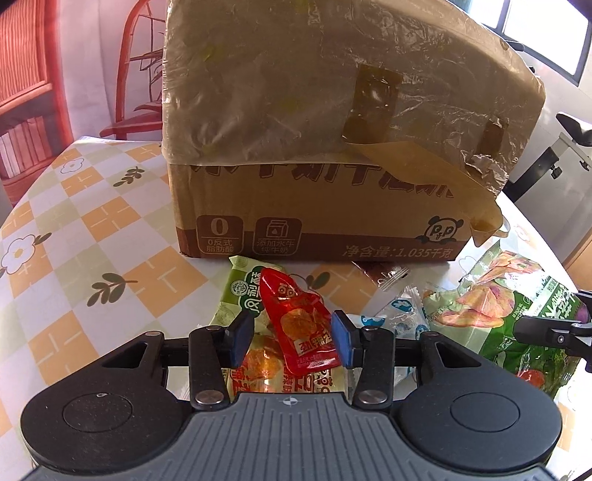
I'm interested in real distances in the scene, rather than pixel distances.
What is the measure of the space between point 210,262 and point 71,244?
6.10 inches

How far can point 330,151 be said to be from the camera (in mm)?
164

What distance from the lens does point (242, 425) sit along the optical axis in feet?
0.16

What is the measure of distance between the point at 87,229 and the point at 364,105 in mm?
280

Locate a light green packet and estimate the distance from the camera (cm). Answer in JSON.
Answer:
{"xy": [241, 296], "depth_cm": 19.8}

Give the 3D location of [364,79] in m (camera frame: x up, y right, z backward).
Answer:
(0.097, 0.042, -0.132)

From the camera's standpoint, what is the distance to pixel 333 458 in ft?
0.13

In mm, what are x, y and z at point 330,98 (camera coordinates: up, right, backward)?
(87, 23, -140)

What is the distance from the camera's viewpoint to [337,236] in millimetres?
231

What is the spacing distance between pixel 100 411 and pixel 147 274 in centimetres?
18.6

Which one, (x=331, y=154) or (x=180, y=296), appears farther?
(x=180, y=296)

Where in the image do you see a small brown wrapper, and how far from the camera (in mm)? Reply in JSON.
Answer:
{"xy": [384, 273], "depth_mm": 258}

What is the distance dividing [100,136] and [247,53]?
537 mm

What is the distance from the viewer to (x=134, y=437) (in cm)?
4.1

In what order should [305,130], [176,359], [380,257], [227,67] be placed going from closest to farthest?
[176,359]
[227,67]
[305,130]
[380,257]

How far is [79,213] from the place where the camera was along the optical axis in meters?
0.24

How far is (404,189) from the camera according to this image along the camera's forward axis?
199mm

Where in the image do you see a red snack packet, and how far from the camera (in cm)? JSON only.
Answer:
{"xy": [296, 326], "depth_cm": 16.4}

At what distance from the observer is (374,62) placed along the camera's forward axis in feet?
0.41

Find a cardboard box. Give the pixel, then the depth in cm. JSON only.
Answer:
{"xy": [315, 207], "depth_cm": 20.2}

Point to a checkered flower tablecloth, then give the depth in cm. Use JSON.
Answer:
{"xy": [74, 236], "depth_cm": 22.2}

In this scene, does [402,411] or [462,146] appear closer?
[402,411]
